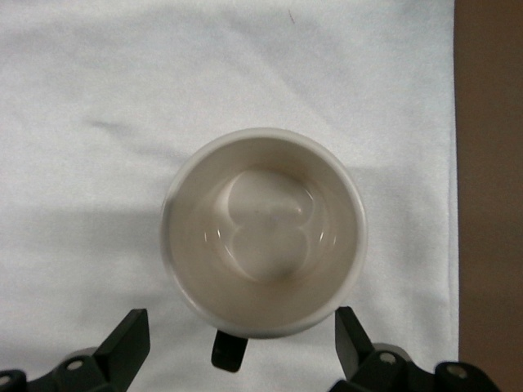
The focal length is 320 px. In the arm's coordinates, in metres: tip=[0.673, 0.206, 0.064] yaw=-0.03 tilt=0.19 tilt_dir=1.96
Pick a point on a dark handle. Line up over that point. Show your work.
Dark handle: at (229, 350)
Going straight down, the gripper lands at: (244, 308)
Gap right in the picture ≈ -0.009 m
Gap up in the picture ≈ -0.022 m
Picture right, in the arm's axes = (cos(yaw), sin(yaw)) = (cos(-0.03), sin(-0.03)) = (1.000, -0.030)
Picture up, in the arm's axes = (-sin(yaw), cos(yaw)) = (0.030, 1.000)
Move = gap right * picture right + gap up * picture up = -0.009 * (1.000, -0.030) + (-0.022) * (0.030, 1.000) = (-0.010, -0.022) m
Target = tip + move = (0.673, 0.206) + (-0.010, -0.022) = (0.663, 0.184) m
Distance to move = sqrt((-0.010)^2 + (-0.022)^2) = 0.024 m
Lined up already (within 0.02 m)? 0.024 >= 0.02, so no
